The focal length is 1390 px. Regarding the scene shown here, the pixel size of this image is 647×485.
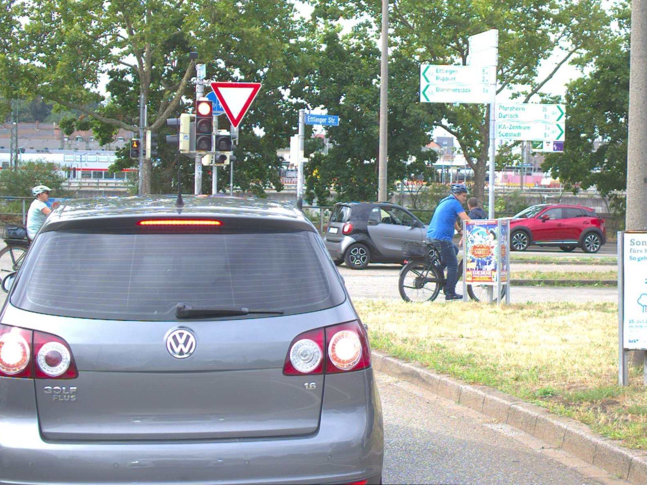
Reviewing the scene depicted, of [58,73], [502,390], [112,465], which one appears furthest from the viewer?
[58,73]

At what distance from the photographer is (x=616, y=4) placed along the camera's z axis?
49.6m

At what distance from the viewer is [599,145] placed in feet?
164

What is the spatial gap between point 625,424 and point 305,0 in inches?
1409

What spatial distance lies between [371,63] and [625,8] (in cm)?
895

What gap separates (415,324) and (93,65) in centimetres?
2902

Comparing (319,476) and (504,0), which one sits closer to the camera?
(319,476)

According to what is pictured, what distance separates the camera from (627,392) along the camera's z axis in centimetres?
994

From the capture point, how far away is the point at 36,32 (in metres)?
42.8

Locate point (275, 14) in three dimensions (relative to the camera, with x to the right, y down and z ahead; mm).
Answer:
(-1485, -7075, 43328)

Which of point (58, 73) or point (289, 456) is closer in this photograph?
point (289, 456)

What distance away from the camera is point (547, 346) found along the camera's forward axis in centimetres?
1368

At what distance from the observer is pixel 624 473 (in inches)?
305

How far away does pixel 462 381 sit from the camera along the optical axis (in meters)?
10.9

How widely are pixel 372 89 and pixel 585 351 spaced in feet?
107

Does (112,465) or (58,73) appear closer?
(112,465)

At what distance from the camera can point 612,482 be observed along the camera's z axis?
7803 mm

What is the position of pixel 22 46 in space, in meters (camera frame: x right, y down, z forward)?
(-9.53, -6.17, 43.98)

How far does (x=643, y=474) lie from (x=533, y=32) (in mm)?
43005

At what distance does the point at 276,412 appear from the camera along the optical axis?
542cm

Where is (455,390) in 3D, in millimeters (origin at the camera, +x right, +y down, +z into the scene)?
(1032, 1149, 10793)

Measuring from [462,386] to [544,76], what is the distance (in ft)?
140

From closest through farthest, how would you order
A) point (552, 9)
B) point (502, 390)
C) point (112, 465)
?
point (112, 465) < point (502, 390) < point (552, 9)
